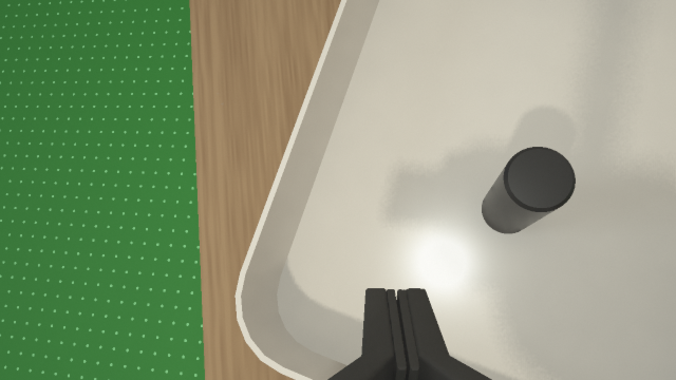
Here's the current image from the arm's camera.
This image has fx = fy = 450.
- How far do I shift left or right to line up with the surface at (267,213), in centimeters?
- For the surface at (267,213): 4.6 centimeters left.
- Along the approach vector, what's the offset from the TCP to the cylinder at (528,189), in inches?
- It's 2.2 inches.
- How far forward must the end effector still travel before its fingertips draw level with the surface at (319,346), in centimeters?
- 7.3 centimeters or so.
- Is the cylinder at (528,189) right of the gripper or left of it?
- That's right.
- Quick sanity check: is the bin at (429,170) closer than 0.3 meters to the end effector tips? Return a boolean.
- True
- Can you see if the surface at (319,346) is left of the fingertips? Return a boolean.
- True
